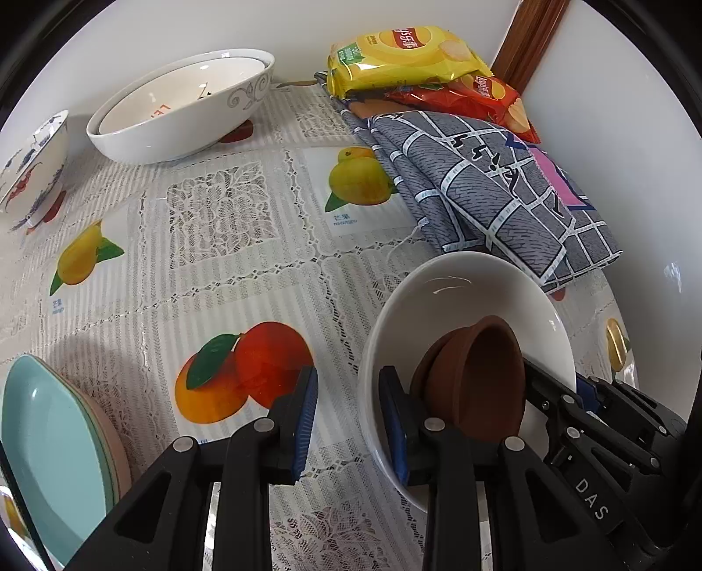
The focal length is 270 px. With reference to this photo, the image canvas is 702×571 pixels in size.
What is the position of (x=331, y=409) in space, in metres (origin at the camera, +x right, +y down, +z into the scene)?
(-0.008, 0.055, 0.138)

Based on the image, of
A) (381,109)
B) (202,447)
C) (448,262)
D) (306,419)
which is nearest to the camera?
(202,447)

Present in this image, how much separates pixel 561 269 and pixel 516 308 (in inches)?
4.89

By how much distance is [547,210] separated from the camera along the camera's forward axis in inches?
7.83

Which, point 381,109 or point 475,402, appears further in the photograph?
point 381,109

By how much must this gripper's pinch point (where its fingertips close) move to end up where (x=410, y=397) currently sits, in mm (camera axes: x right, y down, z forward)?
(23, -2, -40)

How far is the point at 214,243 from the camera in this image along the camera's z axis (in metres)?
0.162

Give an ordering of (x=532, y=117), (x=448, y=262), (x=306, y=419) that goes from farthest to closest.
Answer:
(x=532, y=117)
(x=448, y=262)
(x=306, y=419)

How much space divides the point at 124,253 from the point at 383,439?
0.206 meters

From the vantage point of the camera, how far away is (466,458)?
0.060m

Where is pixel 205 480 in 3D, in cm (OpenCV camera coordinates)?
(-4.3, 5.3, 6.1)

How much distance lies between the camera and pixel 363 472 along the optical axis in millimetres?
127

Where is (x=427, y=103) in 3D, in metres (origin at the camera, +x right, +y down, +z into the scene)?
(0.096, -0.241, 0.246)

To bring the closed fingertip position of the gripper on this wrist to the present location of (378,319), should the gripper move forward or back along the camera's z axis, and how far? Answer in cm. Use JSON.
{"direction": "back", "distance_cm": 3.5}

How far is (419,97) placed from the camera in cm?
24.1

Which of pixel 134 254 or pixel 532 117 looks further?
pixel 532 117

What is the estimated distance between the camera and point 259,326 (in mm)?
148

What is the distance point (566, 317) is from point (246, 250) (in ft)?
0.896

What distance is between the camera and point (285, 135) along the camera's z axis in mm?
215

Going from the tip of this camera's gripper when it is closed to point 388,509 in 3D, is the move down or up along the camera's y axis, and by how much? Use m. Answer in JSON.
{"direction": "down", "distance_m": 0.081}

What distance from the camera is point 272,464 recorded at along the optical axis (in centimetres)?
6.5

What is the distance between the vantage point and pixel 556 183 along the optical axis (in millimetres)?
207

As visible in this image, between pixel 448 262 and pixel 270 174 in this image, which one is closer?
pixel 448 262

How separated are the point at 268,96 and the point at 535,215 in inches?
12.63

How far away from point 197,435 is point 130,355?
0.216ft

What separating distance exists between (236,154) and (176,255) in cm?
10.3

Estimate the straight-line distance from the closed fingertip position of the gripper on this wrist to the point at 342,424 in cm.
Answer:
2.9
